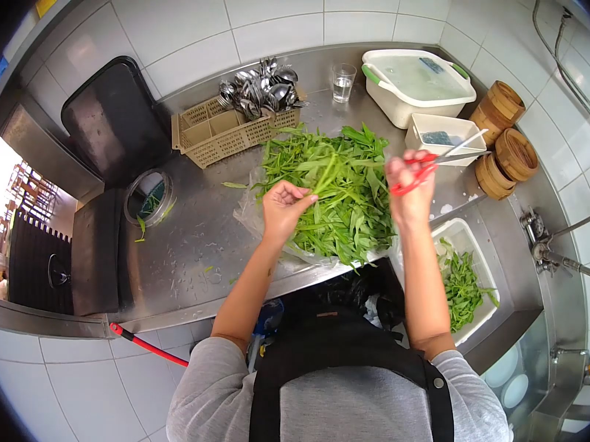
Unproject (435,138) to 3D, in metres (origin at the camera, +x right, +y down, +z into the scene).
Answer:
(0.465, -0.279, 0.614)

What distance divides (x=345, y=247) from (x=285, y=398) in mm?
367

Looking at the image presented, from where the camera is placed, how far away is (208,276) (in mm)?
580

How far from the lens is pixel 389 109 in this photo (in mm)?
662

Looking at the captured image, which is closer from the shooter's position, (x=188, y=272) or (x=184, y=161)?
(x=188, y=272)

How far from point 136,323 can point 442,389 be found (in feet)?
2.400

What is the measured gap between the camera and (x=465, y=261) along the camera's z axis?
0.669 m

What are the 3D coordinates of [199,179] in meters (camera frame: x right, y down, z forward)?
(-0.316, -0.136, 0.693)

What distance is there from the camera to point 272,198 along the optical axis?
1.279 feet

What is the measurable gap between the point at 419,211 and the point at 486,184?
568 mm

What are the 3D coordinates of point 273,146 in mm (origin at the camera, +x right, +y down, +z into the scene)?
(-67, -232, 681)

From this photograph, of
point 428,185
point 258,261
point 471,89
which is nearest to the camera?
point 428,185

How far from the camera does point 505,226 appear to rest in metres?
0.625

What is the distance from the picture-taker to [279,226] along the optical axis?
38.5 centimetres

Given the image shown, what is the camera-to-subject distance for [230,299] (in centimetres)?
37.5

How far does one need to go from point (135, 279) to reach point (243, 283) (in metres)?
0.476

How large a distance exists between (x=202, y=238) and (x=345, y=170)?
436 millimetres

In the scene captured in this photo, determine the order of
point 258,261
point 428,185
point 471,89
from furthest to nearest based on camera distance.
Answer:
1. point 471,89
2. point 258,261
3. point 428,185

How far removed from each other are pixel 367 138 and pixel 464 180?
409 millimetres

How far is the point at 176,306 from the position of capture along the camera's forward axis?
1.826ft

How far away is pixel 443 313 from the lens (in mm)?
298

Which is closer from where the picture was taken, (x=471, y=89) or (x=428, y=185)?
(x=428, y=185)

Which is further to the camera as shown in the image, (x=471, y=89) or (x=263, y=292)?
(x=471, y=89)
